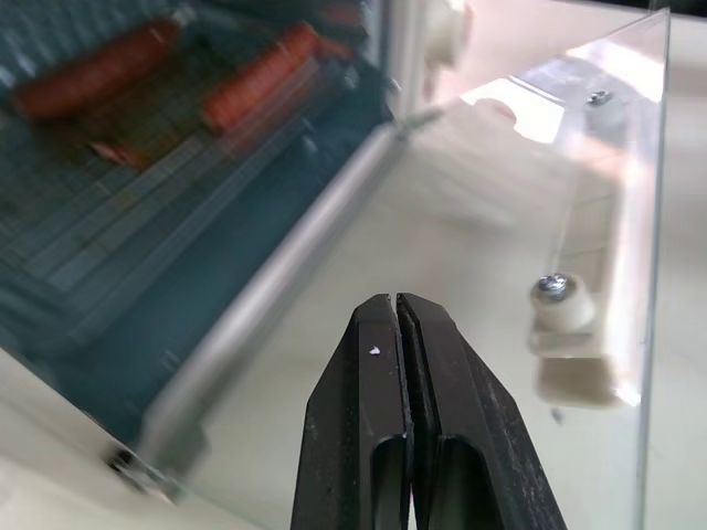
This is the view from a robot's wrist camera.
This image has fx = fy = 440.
Tell me if the sausage tray at [123, 210] is beyond 10 cm from the camera.
Answer: Yes.
Compute the norm of the vector from the spot at pixel [212, 398] to the spot at pixel [306, 163].
Answer: 13.5 cm.
Is the spot at pixel [74, 420] out past 20 cm from the camera?
Answer: No.
